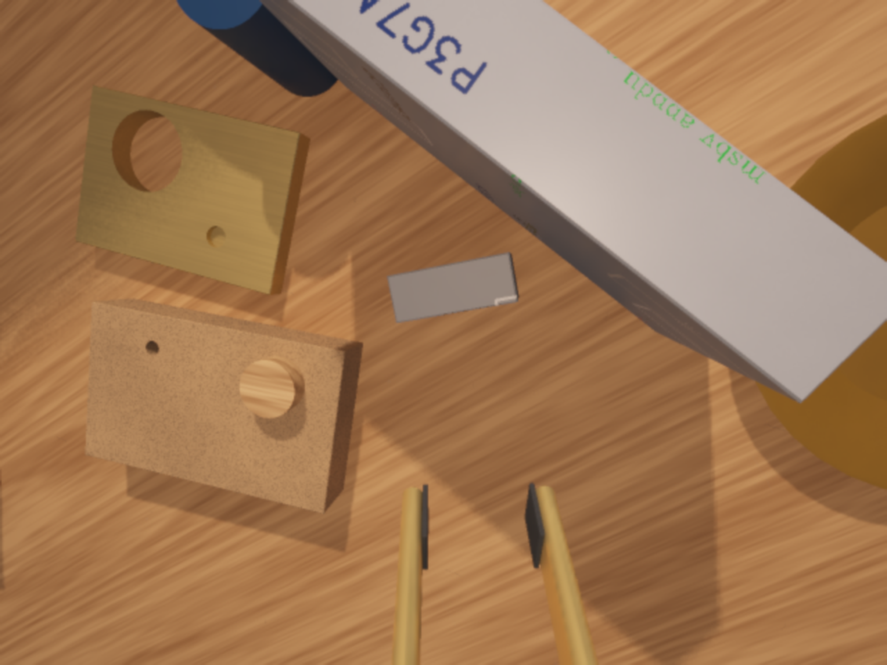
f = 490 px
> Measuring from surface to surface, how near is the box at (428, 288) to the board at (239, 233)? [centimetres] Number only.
8
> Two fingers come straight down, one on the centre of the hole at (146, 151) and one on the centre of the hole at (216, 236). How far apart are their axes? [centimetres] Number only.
6
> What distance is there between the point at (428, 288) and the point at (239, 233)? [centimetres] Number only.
13
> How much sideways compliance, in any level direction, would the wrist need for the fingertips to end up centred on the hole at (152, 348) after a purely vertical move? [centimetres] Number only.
20
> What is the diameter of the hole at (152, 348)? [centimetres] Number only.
1
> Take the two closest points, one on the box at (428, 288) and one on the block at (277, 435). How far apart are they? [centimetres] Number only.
4
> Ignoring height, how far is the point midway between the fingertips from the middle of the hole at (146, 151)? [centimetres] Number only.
24
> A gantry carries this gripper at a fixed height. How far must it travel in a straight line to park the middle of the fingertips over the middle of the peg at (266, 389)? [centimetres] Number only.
13
